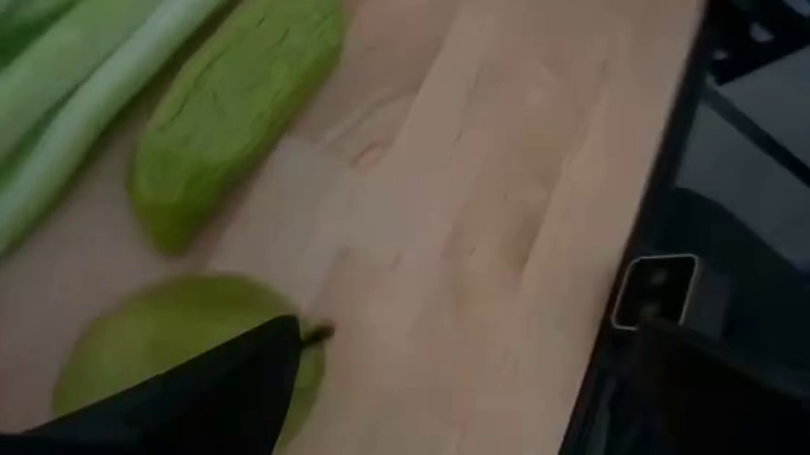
Looking at this image, which object is farther from the gripper's fingertips: the long leek at (60, 121) or the cucumber at (238, 107)?
[a] the long leek
[b] the cucumber
a
The spot occupied by the cucumber at (238, 107) is where the green pear at (179, 348) needs to end up; what move in the camera's left/right, up/down and forward/back directions gets it there?
[a] right 3 cm, down 9 cm and back 1 cm
[b] left 3 cm, up 9 cm and back 1 cm
[c] right 3 cm, up 9 cm and back 1 cm
[d] left 3 cm, down 9 cm and back 1 cm
c
